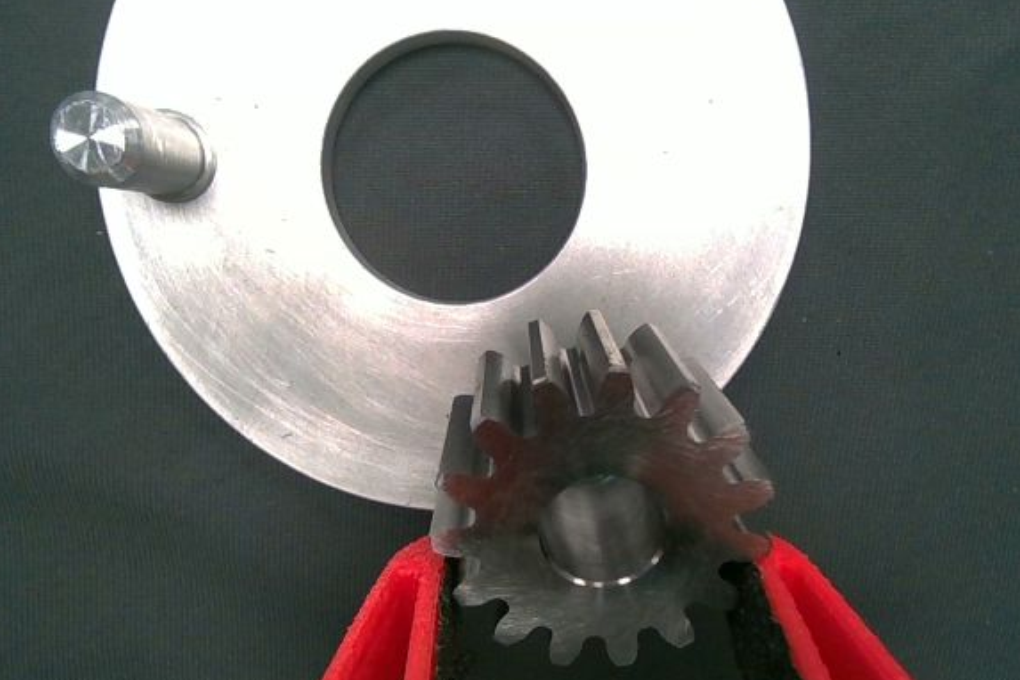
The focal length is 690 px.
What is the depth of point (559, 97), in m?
0.134
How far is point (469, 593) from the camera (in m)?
0.084
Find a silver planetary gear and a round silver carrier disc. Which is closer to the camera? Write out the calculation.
Silver planetary gear: at (600, 469), depth ≈ 7.9 cm
Round silver carrier disc: at (335, 369), depth ≈ 14.2 cm
Comparison: 7.9 < 14.2
Answer: silver planetary gear
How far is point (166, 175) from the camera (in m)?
0.122
